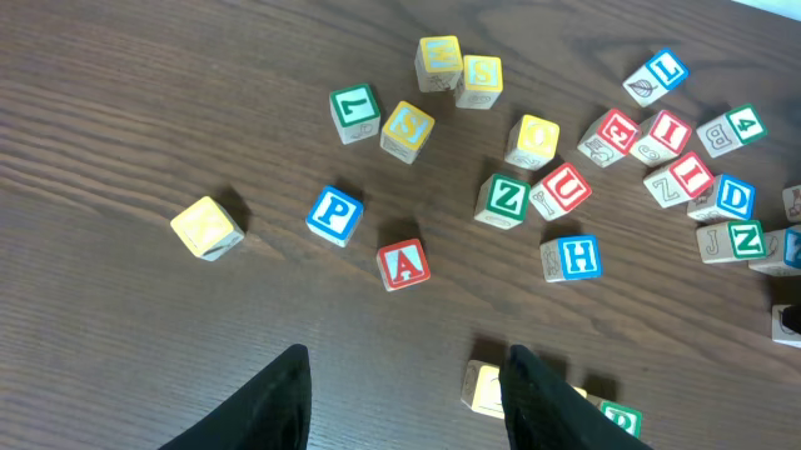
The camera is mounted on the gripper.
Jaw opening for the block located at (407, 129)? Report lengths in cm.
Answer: It measures about 3.1 centimeters.
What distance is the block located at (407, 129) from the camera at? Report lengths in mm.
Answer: It's roughly 297 millimeters from the lens.
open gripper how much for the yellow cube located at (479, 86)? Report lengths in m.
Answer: Approximately 0.034 meters.
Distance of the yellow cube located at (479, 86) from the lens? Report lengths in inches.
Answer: The depth is 12.3 inches.
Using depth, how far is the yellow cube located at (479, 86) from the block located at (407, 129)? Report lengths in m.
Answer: My estimate is 0.068 meters.
